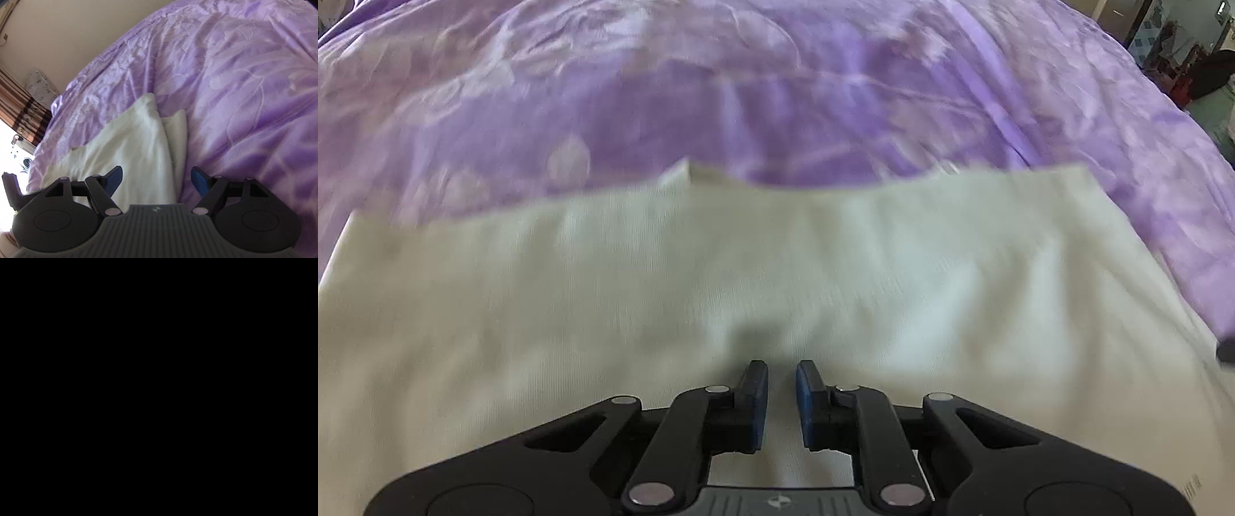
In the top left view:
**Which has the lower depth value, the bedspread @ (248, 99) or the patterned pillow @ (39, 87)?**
the bedspread

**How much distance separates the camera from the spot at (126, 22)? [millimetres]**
1331 millimetres

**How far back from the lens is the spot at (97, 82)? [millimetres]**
589 millimetres

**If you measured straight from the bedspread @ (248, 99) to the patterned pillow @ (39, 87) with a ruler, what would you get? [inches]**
86.6 inches

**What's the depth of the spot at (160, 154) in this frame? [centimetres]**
17.9 centimetres

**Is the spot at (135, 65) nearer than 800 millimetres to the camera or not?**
yes

